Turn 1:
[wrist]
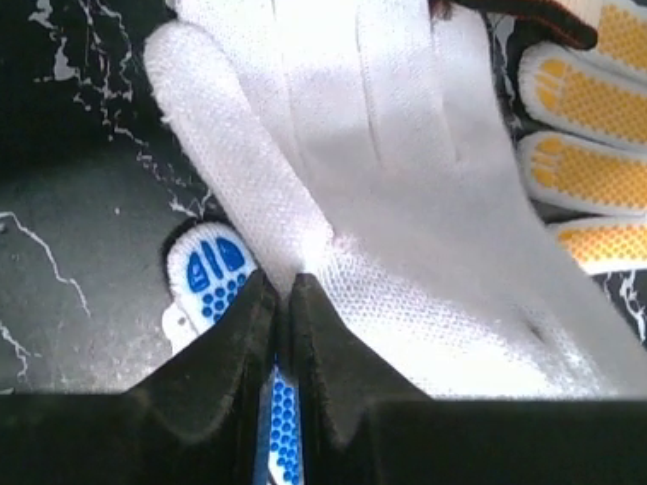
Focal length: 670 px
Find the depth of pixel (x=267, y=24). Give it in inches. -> Approximately 7.7 inches.
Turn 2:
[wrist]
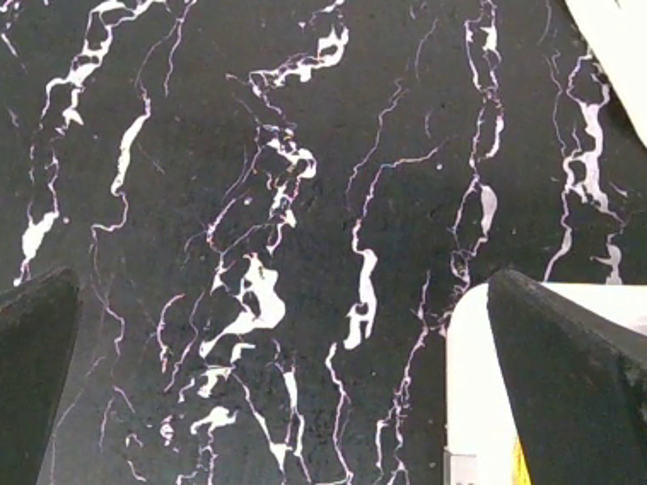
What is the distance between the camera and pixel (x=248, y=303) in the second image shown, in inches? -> Roughly 13.7 inches from the viewpoint.
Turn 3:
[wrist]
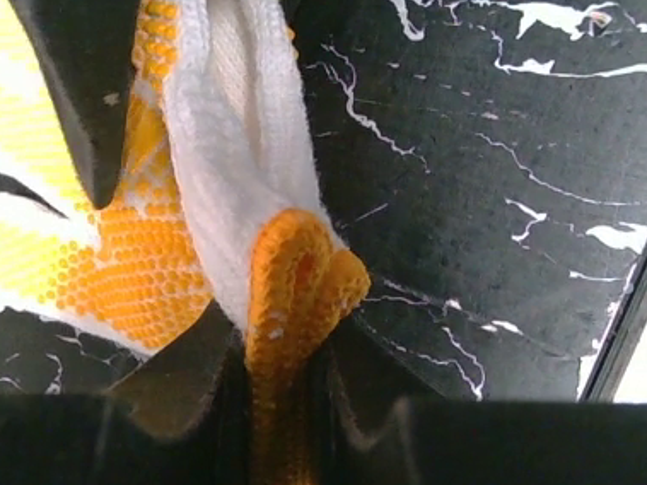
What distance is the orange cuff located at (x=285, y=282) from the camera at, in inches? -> 4.1 inches, roughly.
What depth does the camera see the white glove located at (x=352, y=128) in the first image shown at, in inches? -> Estimated at 8.0 inches.
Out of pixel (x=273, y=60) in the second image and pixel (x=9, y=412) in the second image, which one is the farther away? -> It would be pixel (x=273, y=60) in the second image.
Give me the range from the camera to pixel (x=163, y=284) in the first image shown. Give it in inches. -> Pixel (x=163, y=284) in the first image shown sits about 8.2 inches away.
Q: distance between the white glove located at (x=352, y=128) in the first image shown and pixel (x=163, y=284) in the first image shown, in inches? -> About 3.0 inches apart.
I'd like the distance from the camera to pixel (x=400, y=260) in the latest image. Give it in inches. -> Approximately 7.3 inches.
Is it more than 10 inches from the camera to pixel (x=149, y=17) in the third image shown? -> No.
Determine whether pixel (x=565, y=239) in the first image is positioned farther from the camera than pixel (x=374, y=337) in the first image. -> Yes.
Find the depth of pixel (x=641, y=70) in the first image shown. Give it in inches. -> Pixel (x=641, y=70) in the first image shown sits about 10.7 inches away.
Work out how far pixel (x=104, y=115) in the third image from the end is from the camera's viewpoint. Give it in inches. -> Somewhere near 7.4 inches.
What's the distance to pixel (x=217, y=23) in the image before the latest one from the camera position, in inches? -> Maybe 15.0 inches.
